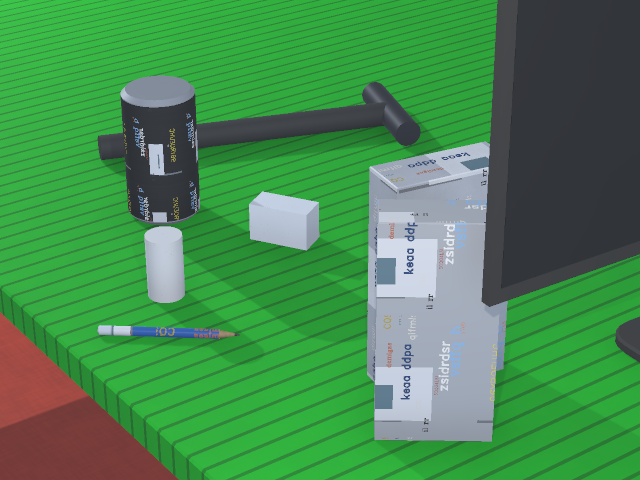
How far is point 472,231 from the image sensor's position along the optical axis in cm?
101.0

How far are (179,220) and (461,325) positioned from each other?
41.7cm

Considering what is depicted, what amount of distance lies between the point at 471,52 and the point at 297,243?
20.50 inches

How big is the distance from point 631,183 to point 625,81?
0.077m

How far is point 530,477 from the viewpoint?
3.449 feet

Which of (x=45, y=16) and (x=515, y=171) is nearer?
(x=515, y=171)

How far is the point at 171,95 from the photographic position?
134.2cm

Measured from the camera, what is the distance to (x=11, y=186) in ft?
4.796

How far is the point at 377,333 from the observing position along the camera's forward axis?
1.049m

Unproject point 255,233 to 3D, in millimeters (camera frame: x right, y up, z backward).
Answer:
(-57, 6, -1359)

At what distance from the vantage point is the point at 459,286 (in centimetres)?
103.0

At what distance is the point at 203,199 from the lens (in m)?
1.436

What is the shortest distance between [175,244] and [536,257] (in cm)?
35.8

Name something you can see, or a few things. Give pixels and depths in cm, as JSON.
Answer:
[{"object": "cylinder", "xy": [164, 264], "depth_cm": 124.7}, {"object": "block", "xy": [284, 220], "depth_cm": 134.1}]

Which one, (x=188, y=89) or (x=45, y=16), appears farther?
(x=45, y=16)

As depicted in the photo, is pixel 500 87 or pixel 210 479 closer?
pixel 500 87

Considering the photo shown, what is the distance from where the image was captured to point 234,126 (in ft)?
5.021

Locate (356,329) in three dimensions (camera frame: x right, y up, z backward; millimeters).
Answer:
(29, -72, -1226)
